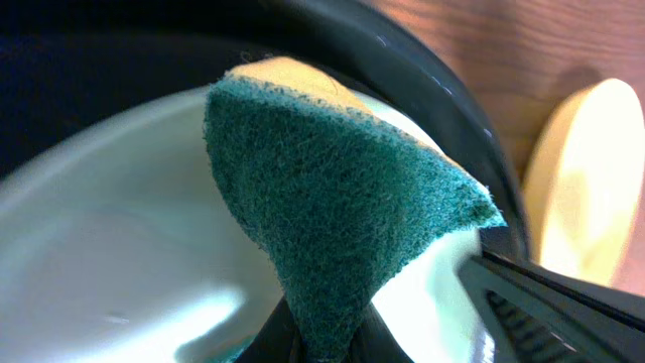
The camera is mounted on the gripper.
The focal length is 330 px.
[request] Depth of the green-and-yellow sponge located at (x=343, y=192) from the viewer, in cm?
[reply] 6.5
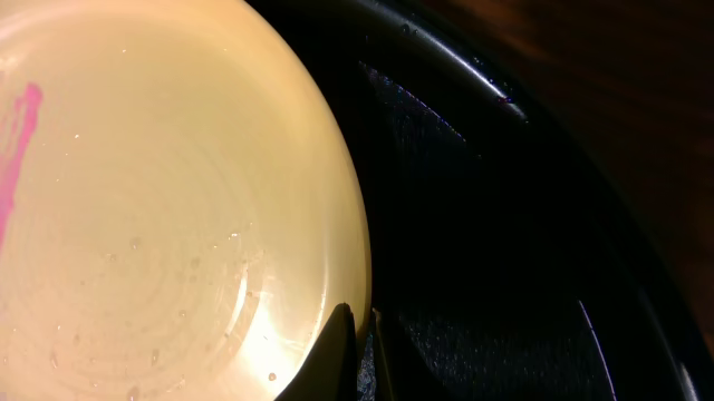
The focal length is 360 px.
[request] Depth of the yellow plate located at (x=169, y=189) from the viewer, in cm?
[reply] 11.8
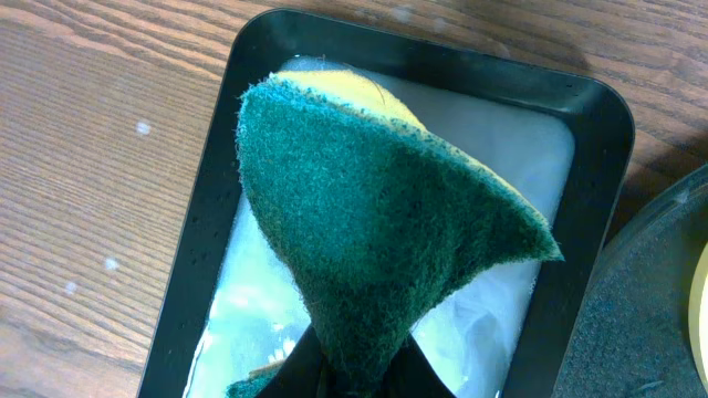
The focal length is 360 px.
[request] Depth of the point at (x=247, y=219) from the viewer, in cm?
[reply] 21.3
